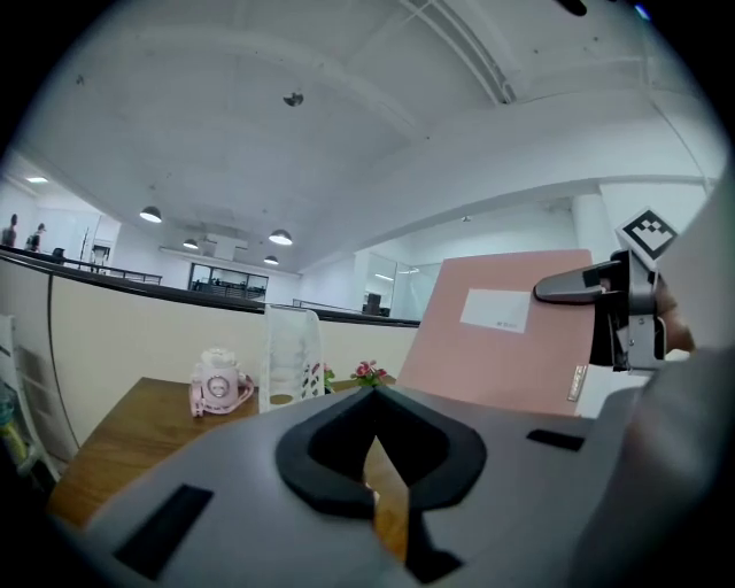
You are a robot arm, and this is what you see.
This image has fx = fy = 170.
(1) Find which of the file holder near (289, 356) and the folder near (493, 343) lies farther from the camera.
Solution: That would be the file holder.
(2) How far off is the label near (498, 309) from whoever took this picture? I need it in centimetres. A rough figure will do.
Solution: 20 cm from the camera.
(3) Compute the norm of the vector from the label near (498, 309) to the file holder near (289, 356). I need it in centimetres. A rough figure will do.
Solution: ~35 cm
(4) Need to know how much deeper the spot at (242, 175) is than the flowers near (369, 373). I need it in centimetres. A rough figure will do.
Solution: by 234 cm
